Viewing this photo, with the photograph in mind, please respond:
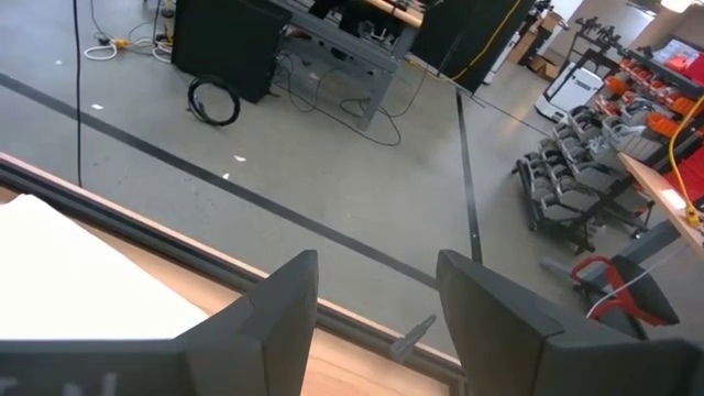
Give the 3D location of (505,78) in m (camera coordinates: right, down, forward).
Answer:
(2.241, -1.725, 5.075)

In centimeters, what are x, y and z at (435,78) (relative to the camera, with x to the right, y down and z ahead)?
(103.2, -144.5, 426.6)

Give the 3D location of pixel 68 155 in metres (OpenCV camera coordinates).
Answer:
(-1.149, -0.178, 1.444)

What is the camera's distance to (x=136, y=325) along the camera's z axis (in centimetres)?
32.5

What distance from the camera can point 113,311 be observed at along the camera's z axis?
0.325 m

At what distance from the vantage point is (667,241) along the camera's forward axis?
200.0 centimetres

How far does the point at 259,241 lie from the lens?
1528mm

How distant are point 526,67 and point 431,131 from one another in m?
2.664

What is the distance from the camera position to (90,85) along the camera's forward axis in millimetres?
1793

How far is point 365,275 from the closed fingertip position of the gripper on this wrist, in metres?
1.563

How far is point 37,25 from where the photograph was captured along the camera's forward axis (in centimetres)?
195.3

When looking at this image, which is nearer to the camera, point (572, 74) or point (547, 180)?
point (547, 180)

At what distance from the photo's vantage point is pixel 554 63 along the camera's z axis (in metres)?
4.640

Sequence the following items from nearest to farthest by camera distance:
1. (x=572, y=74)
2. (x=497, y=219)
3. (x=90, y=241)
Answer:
(x=90, y=241) < (x=497, y=219) < (x=572, y=74)

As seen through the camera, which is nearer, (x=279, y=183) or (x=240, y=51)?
(x=279, y=183)

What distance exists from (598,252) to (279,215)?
240.2 cm

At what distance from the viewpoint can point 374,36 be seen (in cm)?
244.1

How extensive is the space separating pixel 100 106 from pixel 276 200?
0.975m

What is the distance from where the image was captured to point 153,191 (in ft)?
4.871

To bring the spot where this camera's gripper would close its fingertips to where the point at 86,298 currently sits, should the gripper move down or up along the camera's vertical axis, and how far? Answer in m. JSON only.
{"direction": "down", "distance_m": 0.073}

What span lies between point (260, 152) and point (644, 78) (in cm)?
255.9

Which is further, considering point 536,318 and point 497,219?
point 497,219

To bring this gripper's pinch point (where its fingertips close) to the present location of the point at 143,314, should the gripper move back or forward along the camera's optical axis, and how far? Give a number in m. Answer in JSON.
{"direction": "forward", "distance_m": 0.225}

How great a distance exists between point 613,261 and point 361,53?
2.050m

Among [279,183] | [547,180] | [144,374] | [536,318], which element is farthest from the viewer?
[547,180]

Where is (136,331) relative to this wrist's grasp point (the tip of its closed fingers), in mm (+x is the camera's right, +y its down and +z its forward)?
(-204, 102, 212)

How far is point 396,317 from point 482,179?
5.616 feet
